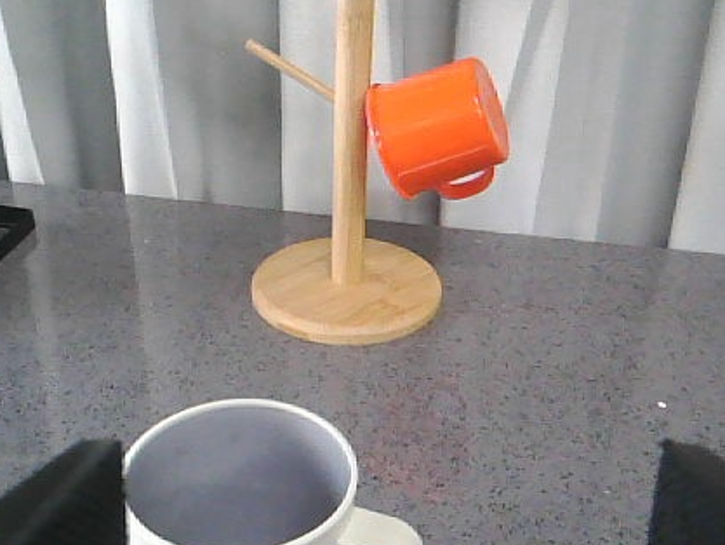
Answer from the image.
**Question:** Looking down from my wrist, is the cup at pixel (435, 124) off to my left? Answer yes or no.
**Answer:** no

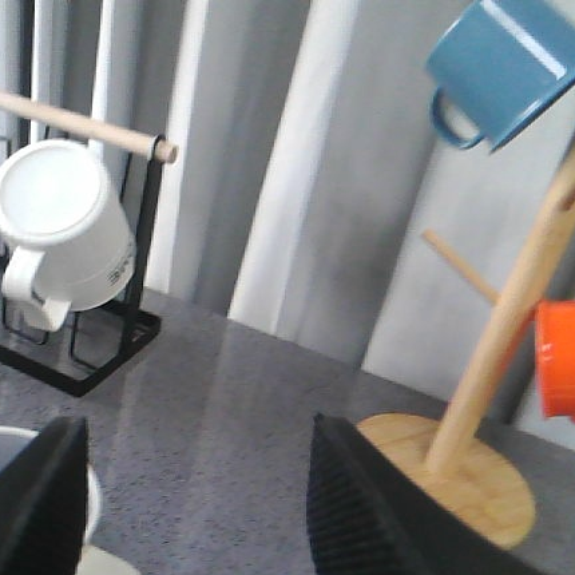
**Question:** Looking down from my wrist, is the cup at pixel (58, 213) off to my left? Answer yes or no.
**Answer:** yes

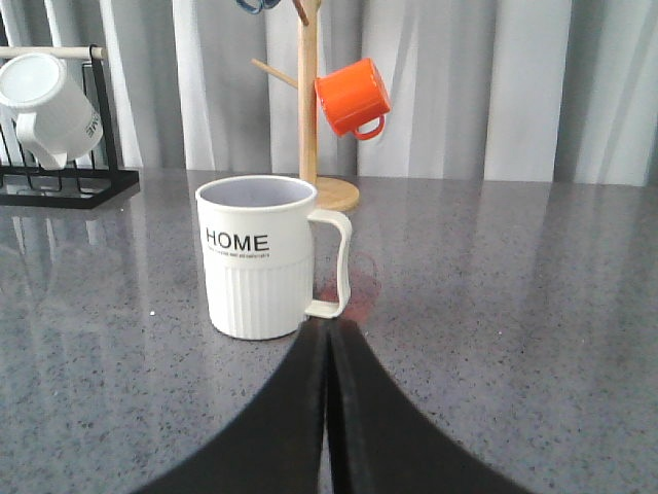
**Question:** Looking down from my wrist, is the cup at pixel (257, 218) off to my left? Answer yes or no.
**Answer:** yes

